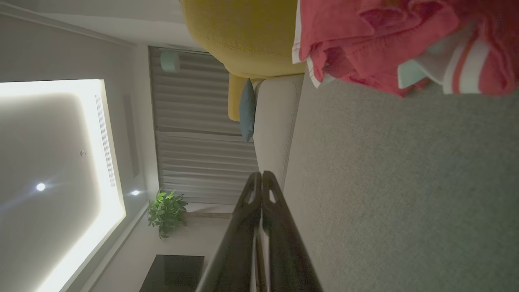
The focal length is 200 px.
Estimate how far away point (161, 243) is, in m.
3.311
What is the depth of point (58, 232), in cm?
222.9
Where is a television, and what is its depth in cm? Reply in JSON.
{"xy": [175, 270], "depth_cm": 278.0}
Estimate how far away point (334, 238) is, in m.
0.225
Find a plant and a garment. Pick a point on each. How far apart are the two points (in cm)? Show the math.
Plant: pixel (166, 211), depth ≈ 350.1 cm
Garment: pixel (359, 35), depth ≈ 10.4 cm
Offset in the image plane ≈ 193.8 cm
Depth offset = 350.1 - 10.4 = 339.7 cm
Distance = sqrt(offset in the image plane^2 + depth offset^2) = sqrt(193.8^2 + 339.7^2) = 391.1 cm
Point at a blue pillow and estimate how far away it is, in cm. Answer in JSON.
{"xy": [247, 100], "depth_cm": 176.7}
